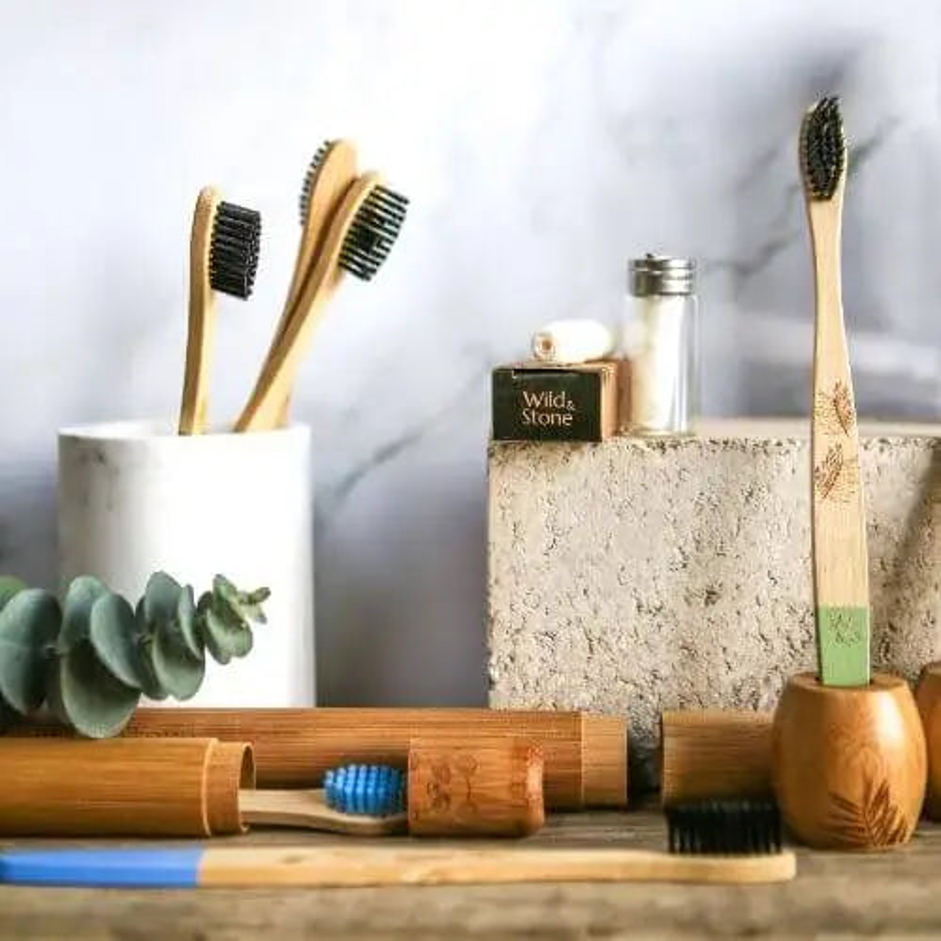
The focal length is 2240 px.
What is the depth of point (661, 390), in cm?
69.2
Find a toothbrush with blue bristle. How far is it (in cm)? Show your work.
Pixel: (335, 802)
Edge pixels: (239, 810), (403, 798)
Size in pixels = sqrt((403 - 239)**2 + (810 - 798)**2) = 164 px
True size ~ 4.7 cm
Distance = focal length * true size / size in pixels = 2240 * 4.7 / 164 = 64.2 cm
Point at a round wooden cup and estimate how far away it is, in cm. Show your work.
Pixel: (849, 763)
Edge pixels: (834, 687), (864, 849)
Size in pixels = sqrt((864 - 834)**2 + (849 - 687)**2) = 165 px
True size ~ 4.5 cm
Distance = focal length * true size / size in pixels = 2240 * 4.5 / 165 = 61.1 cm
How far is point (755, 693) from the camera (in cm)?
67.7
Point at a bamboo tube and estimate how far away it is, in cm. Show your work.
Pixel: (390, 736)
Edge pixels: (17, 731), (622, 753)
Size in pixels = sqrt((622 - 17)**2 + (753 - 731)**2) = 605 px
True size ~ 18.0 cm
Distance = focal length * true size / size in pixels = 2240 * 18.0 / 605 = 66.6 cm
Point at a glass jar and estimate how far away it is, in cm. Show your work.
Pixel: (661, 347)
Edge pixels: (657, 433), (663, 256)
Size in pixels = sqrt((663 - 657)**2 + (433 - 256)**2) = 177 px
True size ~ 5.5 cm
Distance = focal length * true size / size in pixels = 2240 * 5.5 / 177 = 69.6 cm
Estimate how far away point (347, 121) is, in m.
0.755
